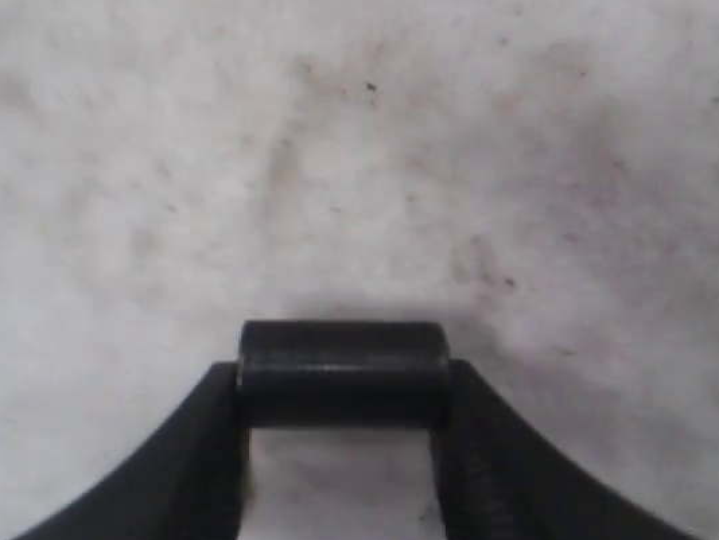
is the camera less than 20 cm away from the short black sleeve near x=341, y=372
Answer:
yes
How far is the short black sleeve near x=341, y=372 to the point at x=16, y=515 in centimeters? Leave out the unit.
Answer:
7.8
How far away from the viewer does the point at x=352, y=201 sit in centimeters? Leave out the unit.
Answer:
11.7
Which sits further from the lens, the point at x=194, y=6 or the point at x=16, y=515?
Answer:
point at x=16, y=515
Along the viewing direction, how far away is the point at x=450, y=401 in centimeters? Leave out the unit.
Answer:
10.6
how far between the point at x=450, y=401 and the point at x=352, y=201
[centimeters] Leave out the unit.
Answer:
3.8
Compute the depth of the point at x=544, y=376 in camera coordinates. [centimeters] Leave out the unit.
Answer:
12.6
What's the camera depth reading for the point at x=416, y=419 in centimeters? Leave out the unit.
Answer:
11.1
